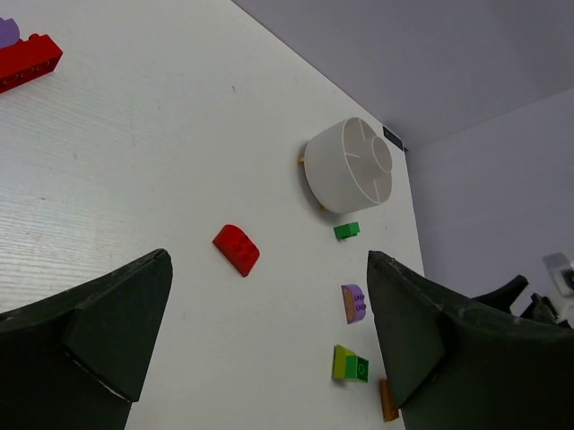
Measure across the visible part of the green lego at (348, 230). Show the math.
Actual size: about 4.3 cm
Endpoints: (334, 234), (359, 228)
Size in pixels = sqrt((359 - 334)^2 + (234 - 228)^2) = 26 px
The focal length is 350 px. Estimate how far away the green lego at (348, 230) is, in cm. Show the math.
Depth = focal length * actual size / size in pixels = 350 * 4.3 / 26 = 57.9 cm
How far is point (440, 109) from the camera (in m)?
0.842
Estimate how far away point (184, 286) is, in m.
0.380
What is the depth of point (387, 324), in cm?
11.9
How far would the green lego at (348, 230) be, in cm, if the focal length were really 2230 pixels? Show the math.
Depth = focal length * actual size / size in pixels = 2230 * 4.3 / 26 = 368.8 cm
